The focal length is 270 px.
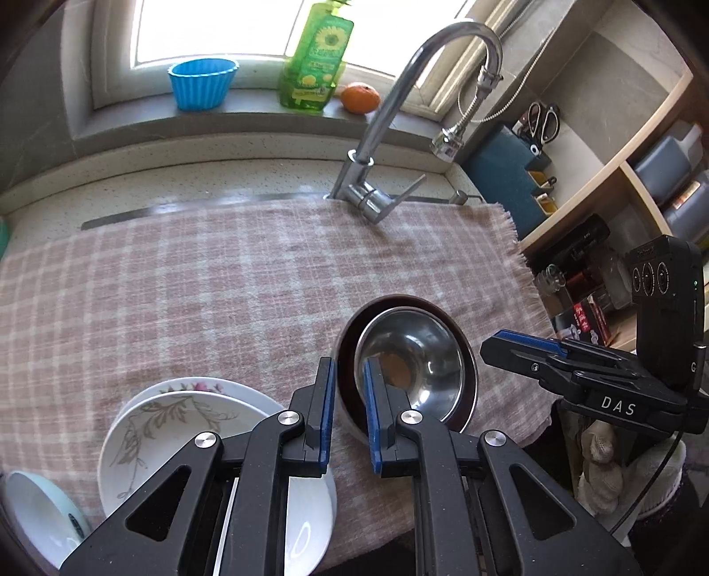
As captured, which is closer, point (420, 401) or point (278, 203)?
point (420, 401)

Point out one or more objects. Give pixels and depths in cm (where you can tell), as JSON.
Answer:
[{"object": "blue ribbed cup", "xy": [204, 84], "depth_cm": 26.0}, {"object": "small pale bowl", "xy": [40, 510]}, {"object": "orange", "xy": [360, 99], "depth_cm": 40.4}, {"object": "chrome faucet", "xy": [381, 133], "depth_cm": 29.2}, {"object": "green soap bottle", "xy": [315, 62], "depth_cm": 29.8}]

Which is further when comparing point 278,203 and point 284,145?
point 284,145

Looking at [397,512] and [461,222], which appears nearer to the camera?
[397,512]

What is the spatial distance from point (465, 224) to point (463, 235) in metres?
0.04

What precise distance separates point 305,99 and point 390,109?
19.0cm

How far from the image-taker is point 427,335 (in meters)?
0.25

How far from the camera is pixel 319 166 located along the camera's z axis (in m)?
0.46

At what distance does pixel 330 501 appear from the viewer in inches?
6.30

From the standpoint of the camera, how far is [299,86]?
13.11 inches

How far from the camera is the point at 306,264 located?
31.0cm

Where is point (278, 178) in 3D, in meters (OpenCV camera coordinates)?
(-0.118, -0.190, 0.407)

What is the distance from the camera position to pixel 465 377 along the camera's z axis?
0.778ft

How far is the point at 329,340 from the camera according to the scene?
280 mm

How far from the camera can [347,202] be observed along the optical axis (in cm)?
37.7

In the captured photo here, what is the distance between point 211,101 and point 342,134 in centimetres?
24.3

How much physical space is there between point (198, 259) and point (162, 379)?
0.13 metres

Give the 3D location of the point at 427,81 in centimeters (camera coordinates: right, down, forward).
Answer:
(19.7, -54.0, 51.4)
